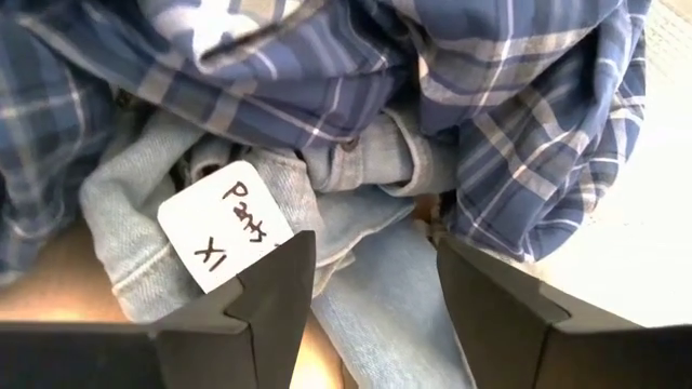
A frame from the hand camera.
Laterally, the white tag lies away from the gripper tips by 2.0 inches to the left.
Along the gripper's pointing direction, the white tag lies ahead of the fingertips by 0.5 inches.
